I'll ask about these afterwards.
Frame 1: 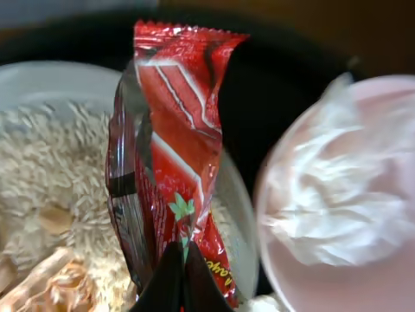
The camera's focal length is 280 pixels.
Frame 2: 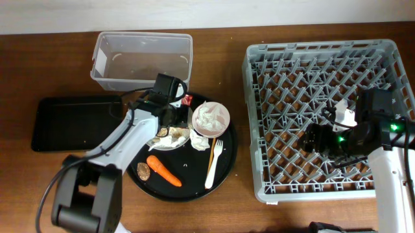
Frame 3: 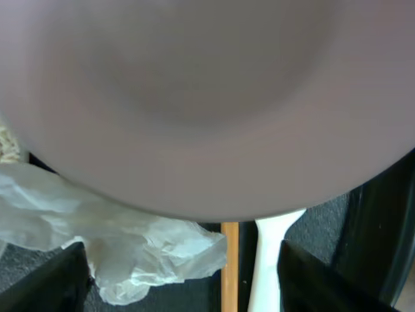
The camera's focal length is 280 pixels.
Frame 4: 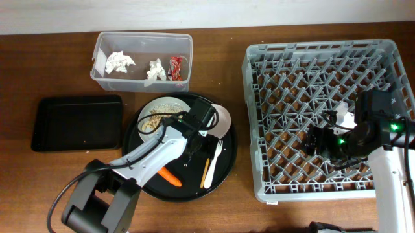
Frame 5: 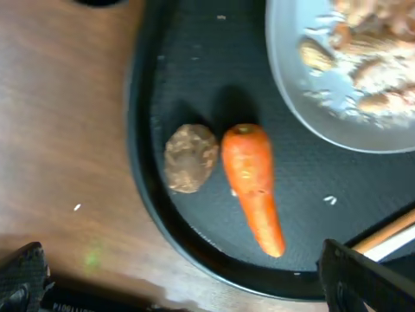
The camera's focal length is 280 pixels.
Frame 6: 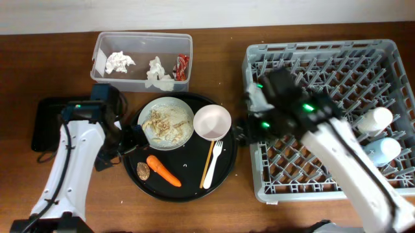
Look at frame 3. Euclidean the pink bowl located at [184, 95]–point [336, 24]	67 millimetres
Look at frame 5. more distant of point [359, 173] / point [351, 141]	point [359, 173]
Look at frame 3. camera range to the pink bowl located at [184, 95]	108 millimetres
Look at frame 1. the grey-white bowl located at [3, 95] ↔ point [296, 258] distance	159 millimetres
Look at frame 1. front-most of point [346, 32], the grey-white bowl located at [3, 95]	the grey-white bowl located at [3, 95]
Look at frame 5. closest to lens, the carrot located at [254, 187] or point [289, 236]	the carrot located at [254, 187]
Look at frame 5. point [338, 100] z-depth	200 millimetres
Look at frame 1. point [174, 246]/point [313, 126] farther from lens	point [313, 126]
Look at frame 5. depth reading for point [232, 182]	198 millimetres
